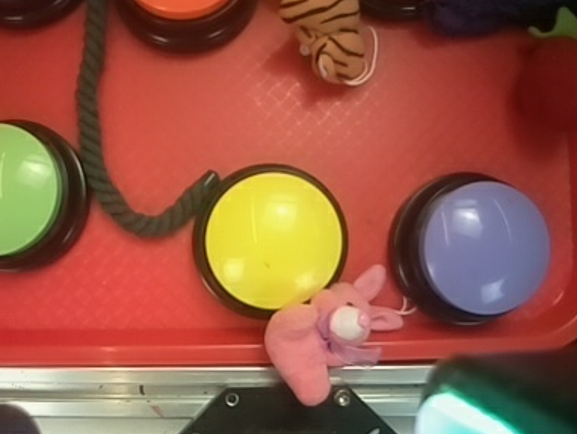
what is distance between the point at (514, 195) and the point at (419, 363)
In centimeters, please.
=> Close to 10.6 centimeters.
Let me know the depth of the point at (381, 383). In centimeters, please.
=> Estimated at 28.1 centimeters.
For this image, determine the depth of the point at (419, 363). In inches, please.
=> Somewhere near 11.2 inches.
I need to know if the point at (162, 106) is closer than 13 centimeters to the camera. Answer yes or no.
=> No.
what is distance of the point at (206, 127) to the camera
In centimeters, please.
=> Roughly 29.1 centimeters from the viewpoint.
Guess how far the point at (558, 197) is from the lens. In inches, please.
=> I'd say 12.2 inches.
